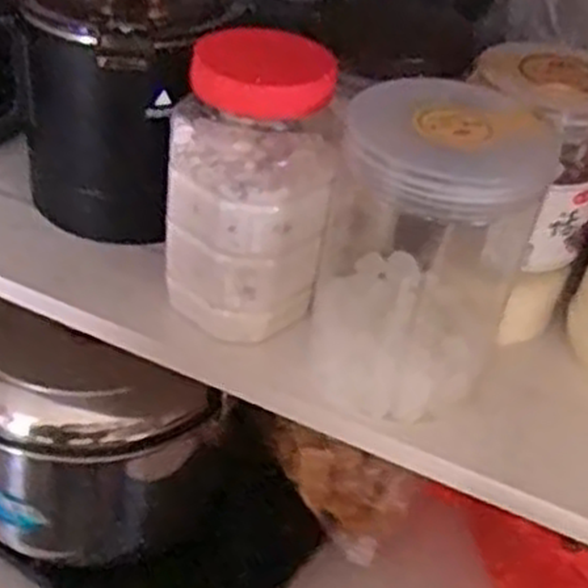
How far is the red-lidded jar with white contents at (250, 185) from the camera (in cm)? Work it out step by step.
Edge pixels: (260, 27), (236, 343)
True span ~ 16.9 cm
Apparent span = sqrt((260 - 236)**2 + (343 - 27)**2) = 317 px
Focal length ~ 900 px
Depth = focal length * true span / apparent span = 900 * 16.9 / 317 = 48.0 cm
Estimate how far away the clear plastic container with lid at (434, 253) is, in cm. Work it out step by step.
Edge pixels: (464, 81), (405, 424)
True span ~ 17.7 cm
Apparent span = sqrt((464 - 405)**2 + (424 - 81)**2) = 348 px
Depth = focal length * true span / apparent span = 900 * 17.7 / 348 = 45.8 cm
